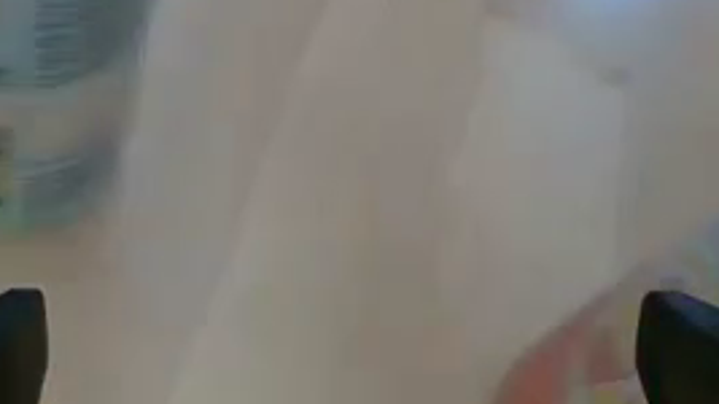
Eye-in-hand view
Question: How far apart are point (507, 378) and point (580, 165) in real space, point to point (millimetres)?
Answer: Approx. 74 millimetres.

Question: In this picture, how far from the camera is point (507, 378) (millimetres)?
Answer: Approx. 201 millimetres.

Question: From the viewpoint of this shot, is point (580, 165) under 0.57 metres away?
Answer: Yes.

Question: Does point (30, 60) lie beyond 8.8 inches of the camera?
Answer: No.

